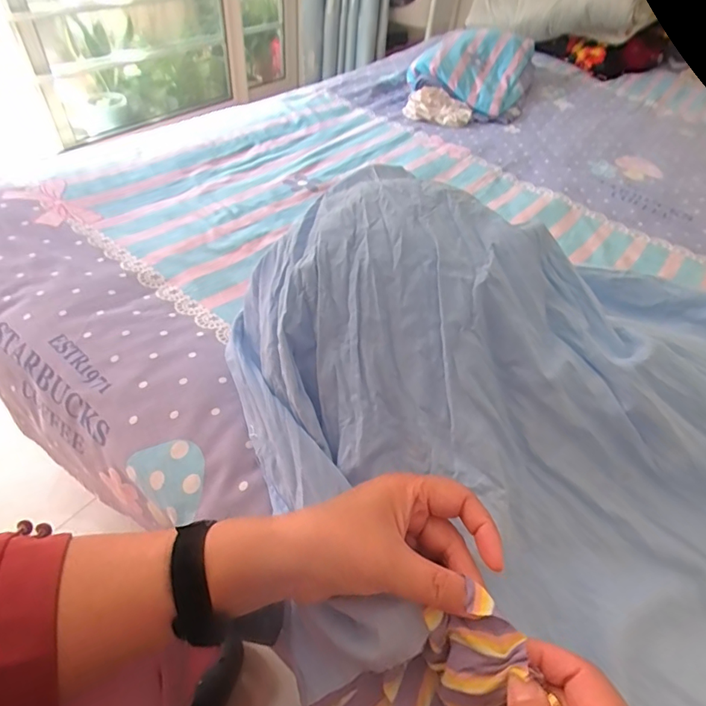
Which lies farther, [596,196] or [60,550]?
[596,196]

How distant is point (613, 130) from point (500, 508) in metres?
1.09

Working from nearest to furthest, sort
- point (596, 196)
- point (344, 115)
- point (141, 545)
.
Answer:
point (141, 545)
point (596, 196)
point (344, 115)

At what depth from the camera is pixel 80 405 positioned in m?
0.45

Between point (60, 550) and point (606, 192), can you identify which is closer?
point (60, 550)

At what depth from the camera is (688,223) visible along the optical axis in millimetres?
824

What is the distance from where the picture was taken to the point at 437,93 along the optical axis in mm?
1048

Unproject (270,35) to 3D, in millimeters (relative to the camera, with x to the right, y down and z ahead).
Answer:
(-377, -1444, 2103)

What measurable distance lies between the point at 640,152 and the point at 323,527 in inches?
44.32

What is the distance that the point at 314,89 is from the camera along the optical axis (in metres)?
1.10

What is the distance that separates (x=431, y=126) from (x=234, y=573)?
100.5 cm

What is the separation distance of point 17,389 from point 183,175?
454 millimetres

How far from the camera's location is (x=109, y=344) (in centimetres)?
48.2

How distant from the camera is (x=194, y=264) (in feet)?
2.02

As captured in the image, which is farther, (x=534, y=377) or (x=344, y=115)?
(x=344, y=115)

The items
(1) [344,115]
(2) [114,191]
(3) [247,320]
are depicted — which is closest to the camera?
(3) [247,320]

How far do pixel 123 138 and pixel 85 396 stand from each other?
0.86 m

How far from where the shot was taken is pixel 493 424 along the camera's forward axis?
0.34 meters

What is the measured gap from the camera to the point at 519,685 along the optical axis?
0.765ft

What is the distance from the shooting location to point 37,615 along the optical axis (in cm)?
26.2

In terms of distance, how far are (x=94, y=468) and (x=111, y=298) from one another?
19.6 centimetres

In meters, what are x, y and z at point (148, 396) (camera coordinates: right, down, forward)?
(-0.194, 0.041, 0.438)

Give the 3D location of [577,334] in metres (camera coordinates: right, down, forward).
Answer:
(0.179, -0.015, 0.367)
